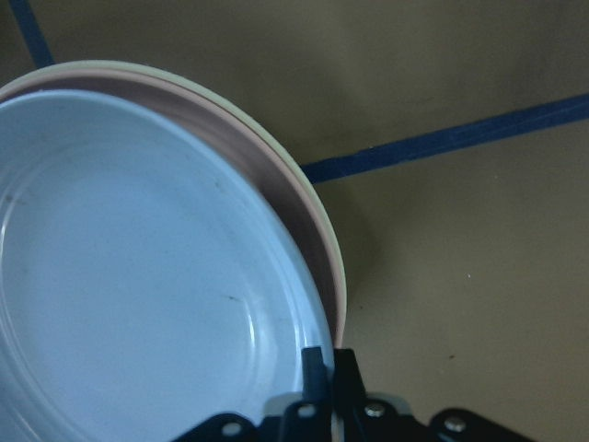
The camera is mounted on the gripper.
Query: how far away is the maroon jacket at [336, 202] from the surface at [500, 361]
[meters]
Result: no maroon jacket in view
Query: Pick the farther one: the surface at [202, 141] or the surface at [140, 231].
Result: the surface at [140, 231]
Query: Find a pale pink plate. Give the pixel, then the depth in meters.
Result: [241, 130], 0.161 metres
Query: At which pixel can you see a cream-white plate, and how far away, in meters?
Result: [120, 64], 0.160 metres
